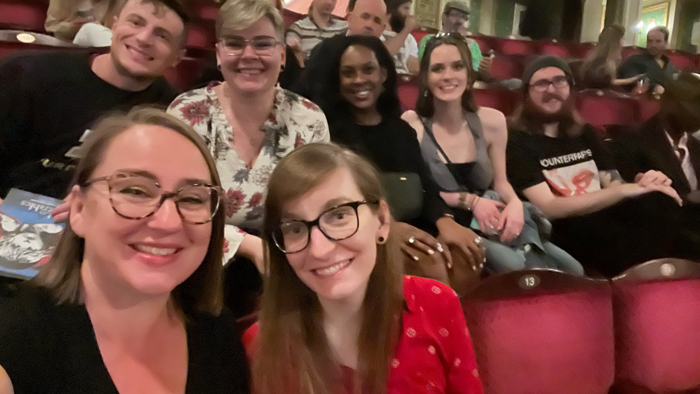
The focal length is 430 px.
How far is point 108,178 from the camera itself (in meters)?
0.54

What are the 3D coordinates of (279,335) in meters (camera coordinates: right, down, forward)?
(-0.11, 0.22, 0.68)

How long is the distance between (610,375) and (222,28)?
123cm

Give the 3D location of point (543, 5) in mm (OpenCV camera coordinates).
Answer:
(1501, -1480, 3350)

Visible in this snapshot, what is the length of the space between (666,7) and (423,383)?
288 cm

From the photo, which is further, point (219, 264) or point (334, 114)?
point (334, 114)

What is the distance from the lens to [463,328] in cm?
77

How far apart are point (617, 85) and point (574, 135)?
4.17ft

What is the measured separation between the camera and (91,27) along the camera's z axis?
133 centimetres

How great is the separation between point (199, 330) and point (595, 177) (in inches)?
54.3

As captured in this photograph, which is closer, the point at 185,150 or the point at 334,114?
the point at 185,150

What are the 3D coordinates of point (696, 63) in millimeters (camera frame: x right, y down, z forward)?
(1981, -764, 2473)

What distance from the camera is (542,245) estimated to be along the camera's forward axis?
4.23ft

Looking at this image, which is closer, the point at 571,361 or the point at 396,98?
the point at 571,361

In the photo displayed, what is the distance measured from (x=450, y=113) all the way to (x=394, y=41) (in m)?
0.59

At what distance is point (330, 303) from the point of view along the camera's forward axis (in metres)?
0.71

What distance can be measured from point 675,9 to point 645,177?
1.73 metres

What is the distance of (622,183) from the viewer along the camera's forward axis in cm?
149

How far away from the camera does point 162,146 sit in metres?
0.57

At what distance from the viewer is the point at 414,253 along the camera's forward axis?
966mm

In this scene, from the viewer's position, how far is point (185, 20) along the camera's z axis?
1.07 meters

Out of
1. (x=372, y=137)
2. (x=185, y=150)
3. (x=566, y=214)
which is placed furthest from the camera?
(x=566, y=214)

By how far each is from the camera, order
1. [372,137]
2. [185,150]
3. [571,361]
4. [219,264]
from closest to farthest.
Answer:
[185,150] < [219,264] < [571,361] < [372,137]
